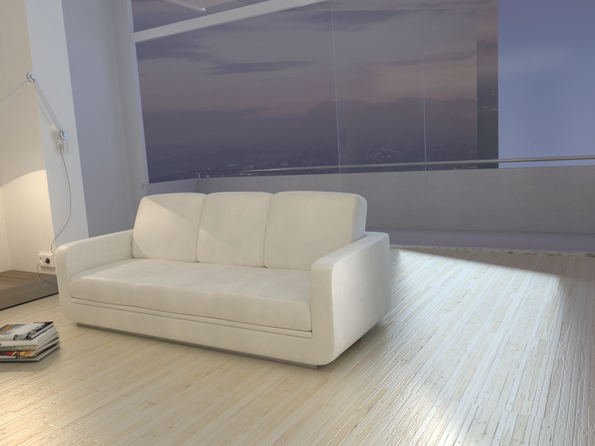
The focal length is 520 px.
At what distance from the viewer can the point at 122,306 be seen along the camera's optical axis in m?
3.29

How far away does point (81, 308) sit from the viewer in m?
3.51

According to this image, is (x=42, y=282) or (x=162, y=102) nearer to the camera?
(x=42, y=282)

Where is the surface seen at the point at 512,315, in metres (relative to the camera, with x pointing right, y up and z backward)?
(1.37, -0.59, -3.29)

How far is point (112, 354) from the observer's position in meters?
3.02

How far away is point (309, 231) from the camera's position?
3.19 meters

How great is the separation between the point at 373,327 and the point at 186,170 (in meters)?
8.28

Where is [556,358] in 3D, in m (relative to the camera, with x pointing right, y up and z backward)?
(1.31, -0.69, -2.61)

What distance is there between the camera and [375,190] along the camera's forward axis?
5.69m

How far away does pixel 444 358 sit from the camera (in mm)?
2690

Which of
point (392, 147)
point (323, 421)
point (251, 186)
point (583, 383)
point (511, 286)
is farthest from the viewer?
point (251, 186)

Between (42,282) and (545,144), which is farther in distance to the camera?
(545,144)

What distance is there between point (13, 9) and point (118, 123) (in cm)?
314

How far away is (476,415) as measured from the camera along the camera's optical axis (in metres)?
2.11

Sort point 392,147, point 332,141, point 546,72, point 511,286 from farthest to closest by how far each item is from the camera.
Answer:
point 332,141
point 392,147
point 546,72
point 511,286

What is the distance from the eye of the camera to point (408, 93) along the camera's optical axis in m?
5.35

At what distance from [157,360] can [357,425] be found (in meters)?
1.31

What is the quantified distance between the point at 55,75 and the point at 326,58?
24.4 ft

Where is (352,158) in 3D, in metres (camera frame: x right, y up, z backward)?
(0.62, 0.72, -5.77)

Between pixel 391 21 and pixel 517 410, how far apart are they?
429 centimetres

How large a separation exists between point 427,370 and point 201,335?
4.20 ft

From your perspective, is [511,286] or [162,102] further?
[162,102]

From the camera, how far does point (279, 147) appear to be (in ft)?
36.3
